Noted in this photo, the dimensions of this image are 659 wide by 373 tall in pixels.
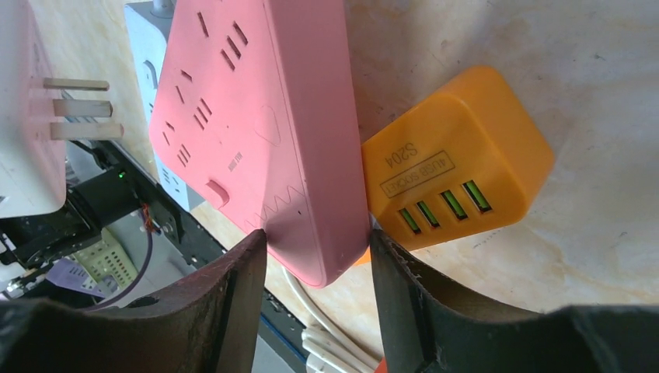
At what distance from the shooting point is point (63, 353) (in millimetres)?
36

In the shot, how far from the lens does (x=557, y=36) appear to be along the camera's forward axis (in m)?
0.100

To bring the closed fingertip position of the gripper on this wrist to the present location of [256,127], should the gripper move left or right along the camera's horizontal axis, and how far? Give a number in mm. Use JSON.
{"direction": "left", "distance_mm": 22}

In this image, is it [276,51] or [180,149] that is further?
[180,149]

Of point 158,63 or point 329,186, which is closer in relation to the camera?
point 329,186

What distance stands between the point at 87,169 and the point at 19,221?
0.598 feet

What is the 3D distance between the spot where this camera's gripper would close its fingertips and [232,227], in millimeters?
208

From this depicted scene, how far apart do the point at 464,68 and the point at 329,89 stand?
52 mm

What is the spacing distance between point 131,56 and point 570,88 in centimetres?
31.5

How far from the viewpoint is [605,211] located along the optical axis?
116mm

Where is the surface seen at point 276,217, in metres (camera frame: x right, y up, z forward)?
(-0.022, -0.012, 0.136)

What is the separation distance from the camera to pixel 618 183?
10.9cm

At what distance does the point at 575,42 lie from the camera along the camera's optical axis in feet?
0.322

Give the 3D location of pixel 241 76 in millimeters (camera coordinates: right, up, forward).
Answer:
(-29, 37, 109)

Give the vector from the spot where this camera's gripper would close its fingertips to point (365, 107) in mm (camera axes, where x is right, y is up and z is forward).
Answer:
(21, 59, 9)

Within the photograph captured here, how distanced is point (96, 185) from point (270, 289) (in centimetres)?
25.7

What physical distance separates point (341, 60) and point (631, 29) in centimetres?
8.0

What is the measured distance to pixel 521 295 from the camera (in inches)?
6.14

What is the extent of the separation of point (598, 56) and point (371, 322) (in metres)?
0.217

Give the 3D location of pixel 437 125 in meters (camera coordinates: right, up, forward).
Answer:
(0.033, 0.020, 0.103)

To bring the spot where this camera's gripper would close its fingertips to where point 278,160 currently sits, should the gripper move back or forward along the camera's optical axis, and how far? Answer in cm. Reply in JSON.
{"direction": "back", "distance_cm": 3.2}

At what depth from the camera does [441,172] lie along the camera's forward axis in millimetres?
111

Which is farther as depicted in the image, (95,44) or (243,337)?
(95,44)

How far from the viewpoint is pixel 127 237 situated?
0.714 meters

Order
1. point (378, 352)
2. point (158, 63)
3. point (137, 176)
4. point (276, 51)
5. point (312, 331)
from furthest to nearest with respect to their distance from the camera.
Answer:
point (137, 176) → point (312, 331) → point (378, 352) → point (158, 63) → point (276, 51)

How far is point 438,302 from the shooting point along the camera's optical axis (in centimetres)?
7.2

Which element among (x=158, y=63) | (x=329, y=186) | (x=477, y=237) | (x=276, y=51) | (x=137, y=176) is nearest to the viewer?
(x=276, y=51)
